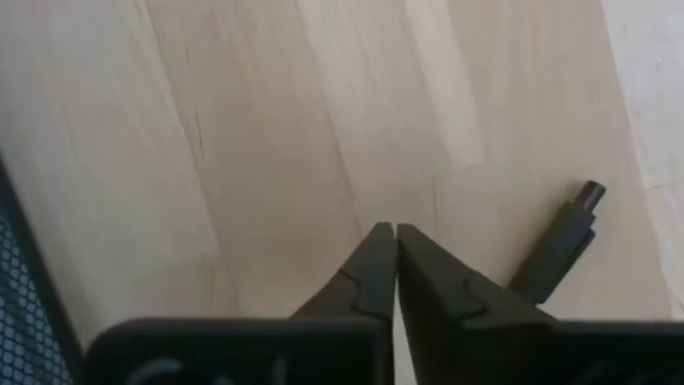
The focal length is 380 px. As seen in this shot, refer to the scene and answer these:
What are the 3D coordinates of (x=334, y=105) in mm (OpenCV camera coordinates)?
(-2, -29, 126)

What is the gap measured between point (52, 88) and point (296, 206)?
3.56 inches

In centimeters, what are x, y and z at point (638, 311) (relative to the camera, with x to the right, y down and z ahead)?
(10.5, 4.2, 13.0)

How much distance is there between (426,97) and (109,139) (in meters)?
0.107

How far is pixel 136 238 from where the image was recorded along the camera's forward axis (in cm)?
13.2

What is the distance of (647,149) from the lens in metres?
0.125

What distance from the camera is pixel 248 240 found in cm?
13.1

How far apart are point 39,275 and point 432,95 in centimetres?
14.6

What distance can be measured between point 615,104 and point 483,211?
5.7cm

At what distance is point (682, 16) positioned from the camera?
0.119 m

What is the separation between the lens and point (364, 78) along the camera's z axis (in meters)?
0.125

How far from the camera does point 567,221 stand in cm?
12.3

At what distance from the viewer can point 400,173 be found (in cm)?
12.7

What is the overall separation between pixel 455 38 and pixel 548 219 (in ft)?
0.227

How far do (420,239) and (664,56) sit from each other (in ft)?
0.356

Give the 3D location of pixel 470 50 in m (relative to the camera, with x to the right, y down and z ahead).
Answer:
(0.043, -0.047, 0.123)

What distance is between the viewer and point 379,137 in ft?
0.415

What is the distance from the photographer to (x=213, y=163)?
12.9 centimetres
